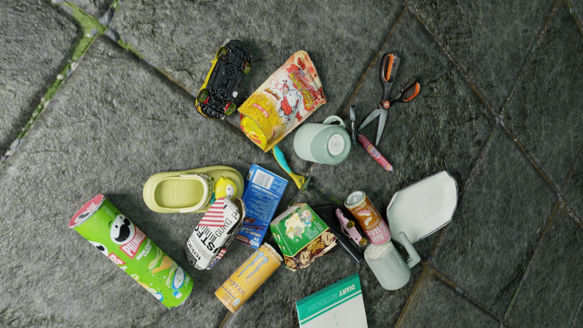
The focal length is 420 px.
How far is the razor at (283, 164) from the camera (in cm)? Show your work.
Edge pixels: (272, 149), (308, 184)
Actual size across the line of sight ≈ 10.7 cm
Apparent size = sqrt((308 - 272)^2 + (184 - 149)^2) = 50 px
Distance from the camera = focal length * actual size / apparent size = 420 * 10.7 / 50 = 89.9 cm
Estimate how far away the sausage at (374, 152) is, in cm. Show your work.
Edge pixels: (357, 134), (391, 171)
Actual size across the line of sight ≈ 12.2 cm
Apparent size = sqrt((391 - 357)^2 + (171 - 134)^2) = 50 px
Distance from the camera = focal length * actual size / apparent size = 420 * 12.2 / 50 = 102.5 cm
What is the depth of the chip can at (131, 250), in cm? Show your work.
Edge pixels: (81, 207), (189, 296)
Actual size across the line of sight ≈ 24.3 cm
Apparent size = sqrt((189 - 81)^2 + (296 - 207)^2) = 140 px
Distance from the camera = focal length * actual size / apparent size = 420 * 24.3 / 140 = 72.9 cm
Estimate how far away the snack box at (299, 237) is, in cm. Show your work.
Edge pixels: (284, 211), (318, 257)
Actual size across the line of sight ≈ 12.1 cm
Apparent size = sqrt((318 - 284)^2 + (257 - 211)^2) = 57 px
Distance from the camera = focal length * actual size / apparent size = 420 * 12.1 / 57 = 89.2 cm
